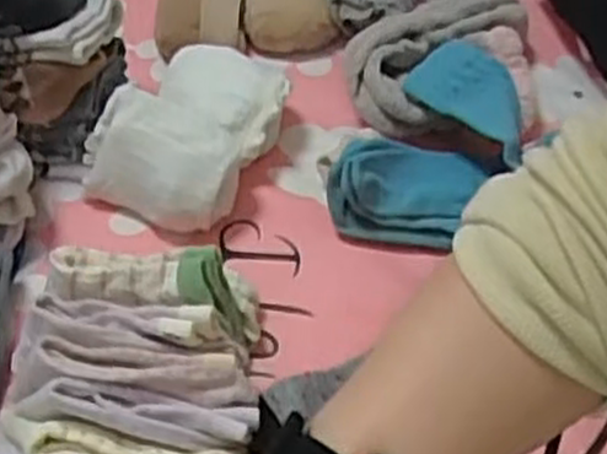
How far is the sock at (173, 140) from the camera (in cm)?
62.2
